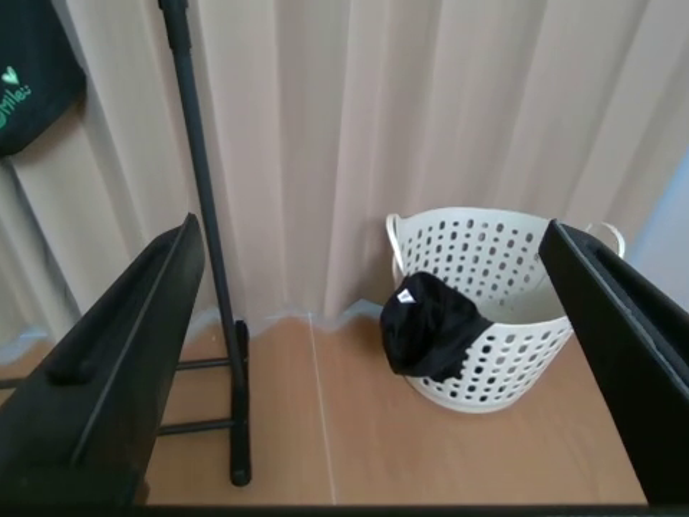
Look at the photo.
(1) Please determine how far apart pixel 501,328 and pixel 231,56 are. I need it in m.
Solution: approx. 0.655 m
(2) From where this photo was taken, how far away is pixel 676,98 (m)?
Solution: approx. 0.955 m
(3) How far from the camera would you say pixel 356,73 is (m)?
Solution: approx. 0.824 m
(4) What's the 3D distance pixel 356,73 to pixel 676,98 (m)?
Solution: approx. 0.679 m
